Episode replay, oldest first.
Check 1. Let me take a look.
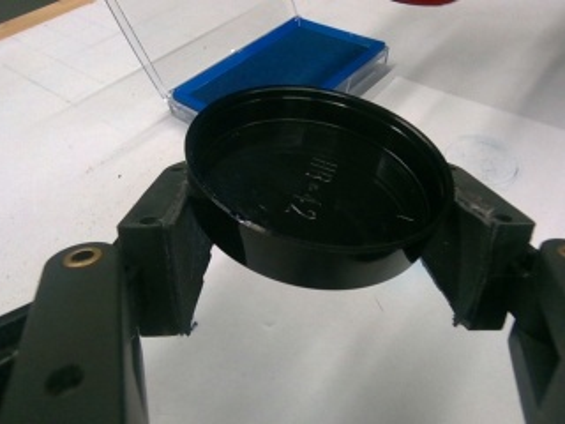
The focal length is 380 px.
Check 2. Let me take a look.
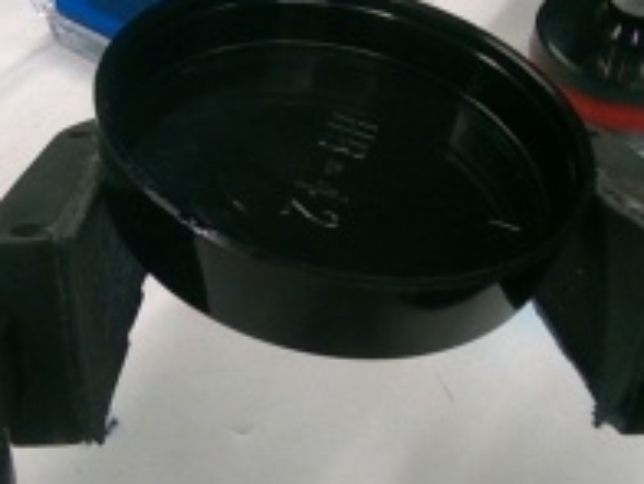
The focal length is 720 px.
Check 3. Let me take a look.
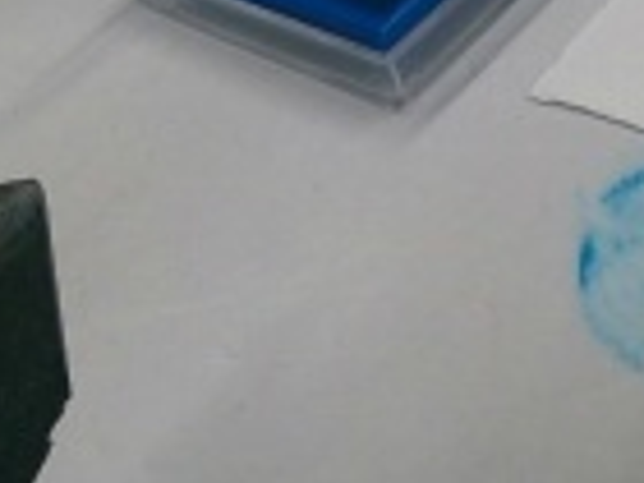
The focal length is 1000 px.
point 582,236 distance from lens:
17.3 centimeters
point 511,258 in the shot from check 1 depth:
6.4 centimeters
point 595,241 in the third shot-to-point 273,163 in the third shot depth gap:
3.4 centimeters
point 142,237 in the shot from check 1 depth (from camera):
7.0 centimeters
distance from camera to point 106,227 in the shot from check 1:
20.3 centimeters
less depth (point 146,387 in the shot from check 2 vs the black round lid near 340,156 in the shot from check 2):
the black round lid near 340,156 in the shot from check 2
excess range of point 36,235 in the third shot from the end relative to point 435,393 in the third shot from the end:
6.5 centimeters
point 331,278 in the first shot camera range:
6.9 centimeters
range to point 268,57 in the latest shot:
22.7 centimeters
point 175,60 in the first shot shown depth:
31.4 centimeters
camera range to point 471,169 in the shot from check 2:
9.9 centimeters
